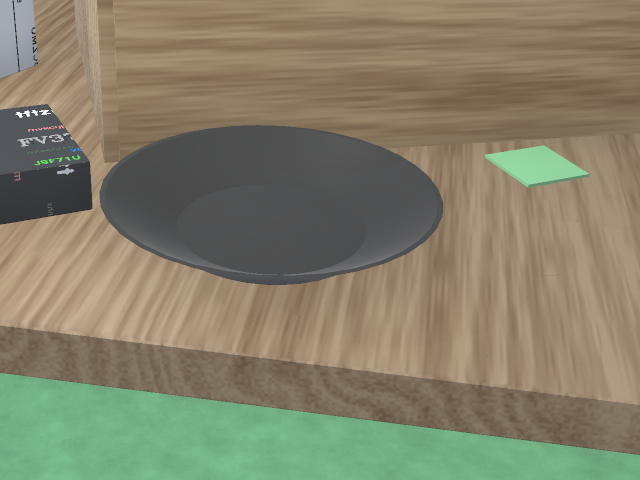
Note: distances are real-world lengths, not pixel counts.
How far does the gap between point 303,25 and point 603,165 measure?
211 mm

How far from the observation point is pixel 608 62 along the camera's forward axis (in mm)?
666

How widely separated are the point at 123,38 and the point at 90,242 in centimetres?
12.4

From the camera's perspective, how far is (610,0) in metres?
0.645

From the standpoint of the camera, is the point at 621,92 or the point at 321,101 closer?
the point at 321,101

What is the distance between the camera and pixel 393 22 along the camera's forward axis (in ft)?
2.008

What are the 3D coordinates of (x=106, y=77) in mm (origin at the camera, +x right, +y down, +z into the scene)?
(-122, -93, 585)

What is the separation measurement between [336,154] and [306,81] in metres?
0.053

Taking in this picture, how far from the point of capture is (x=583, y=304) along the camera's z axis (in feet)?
1.638

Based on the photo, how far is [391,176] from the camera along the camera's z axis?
0.572 m

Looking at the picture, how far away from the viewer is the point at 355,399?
1.483 feet

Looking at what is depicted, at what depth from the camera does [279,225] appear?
544mm

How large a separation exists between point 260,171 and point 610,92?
249 millimetres

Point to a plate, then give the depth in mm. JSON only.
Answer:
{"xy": [271, 203], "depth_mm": 566}

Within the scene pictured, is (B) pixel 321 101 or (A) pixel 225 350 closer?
(A) pixel 225 350

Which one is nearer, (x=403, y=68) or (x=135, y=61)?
(x=135, y=61)

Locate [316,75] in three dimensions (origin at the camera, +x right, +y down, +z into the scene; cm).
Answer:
(-0.2, -9.9, 61.5)

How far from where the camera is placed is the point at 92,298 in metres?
0.479
